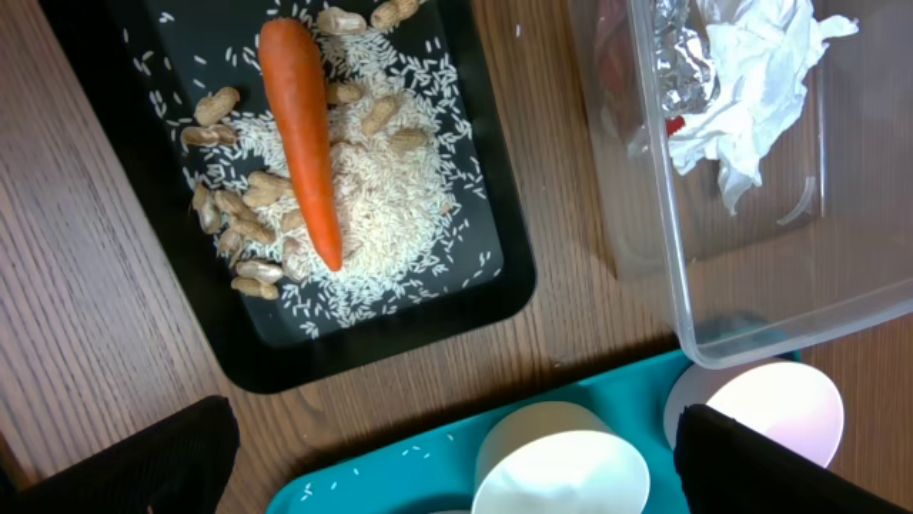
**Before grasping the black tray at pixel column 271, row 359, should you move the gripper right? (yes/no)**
no

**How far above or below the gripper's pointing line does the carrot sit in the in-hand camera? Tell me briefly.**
Offset is 62mm up.

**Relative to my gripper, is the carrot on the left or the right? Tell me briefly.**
Left, that's it.

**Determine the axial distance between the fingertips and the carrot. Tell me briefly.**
That'd be 177mm.

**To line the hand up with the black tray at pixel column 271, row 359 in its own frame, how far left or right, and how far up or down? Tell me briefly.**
Shift 117mm left and 112mm down.

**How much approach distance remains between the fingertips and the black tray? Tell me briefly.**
Approx. 162mm.

